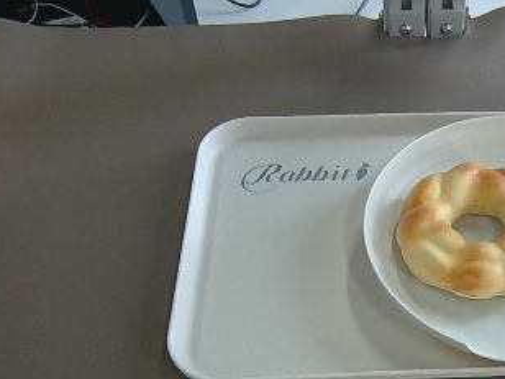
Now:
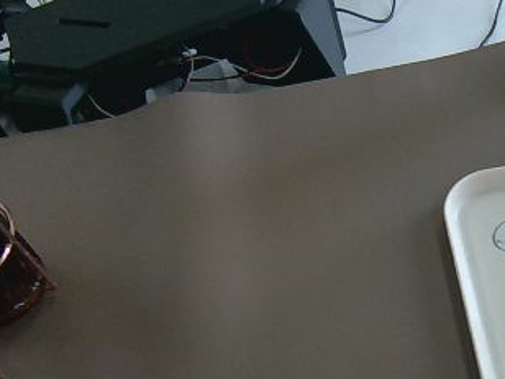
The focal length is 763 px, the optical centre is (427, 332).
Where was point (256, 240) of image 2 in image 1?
[13, 152]
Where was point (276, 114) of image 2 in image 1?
[78, 49]
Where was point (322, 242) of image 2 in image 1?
[76, 162]
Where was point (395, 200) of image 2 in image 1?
[161, 136]
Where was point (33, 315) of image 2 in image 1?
out of view
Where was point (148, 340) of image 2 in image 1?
out of view
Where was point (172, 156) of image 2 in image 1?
out of view
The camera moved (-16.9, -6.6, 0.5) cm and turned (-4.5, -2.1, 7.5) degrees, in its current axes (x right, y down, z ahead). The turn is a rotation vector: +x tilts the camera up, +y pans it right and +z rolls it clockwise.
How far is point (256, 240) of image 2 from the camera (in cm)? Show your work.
In image 1: (13, 152)
Lens distortion: small
With the camera's turn undone = (13, 152) rotated by (4.5, 2.1, -7.5) degrees = (17, 146)
Parallax in x = 17 - 256 = -239 px
Pixels from centre = 17 - 427 = -410 px
Depth = (focal length * move right - pixels from centre * move ahead) / parallax = (763 * (-16.9) - (-410) * 0.5) / (-239) = (-12894.7 - (-205)) / (-239) = -12689.7 / (-239) = 53.1 cm
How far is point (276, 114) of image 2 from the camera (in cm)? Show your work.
In image 1: (78, 49)
Lens distortion: small
With the camera's turn undone = (78, 49) rotated by (4.5, 2.1, -7.5) degrees = (63, 32)
Parallax in x = 63 - 276 = -213 px
Pixels from centre = 63 - 427 = -364 px
Depth = (focal length * move right - pixels from centre * move ahead) / parallax = (763 * (-16.9) - (-364) * 0.5) / (-213) = (-12894.7 - (-182)) / (-213) = -12712.7 / (-213) = 59.7 cm
